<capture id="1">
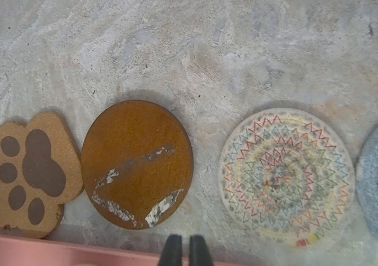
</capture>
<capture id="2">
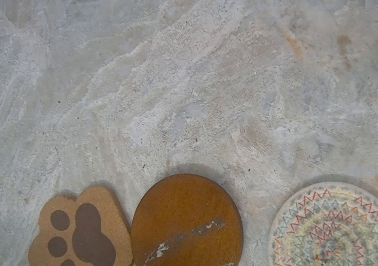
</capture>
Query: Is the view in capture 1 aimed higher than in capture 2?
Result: no
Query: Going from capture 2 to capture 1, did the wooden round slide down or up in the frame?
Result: up
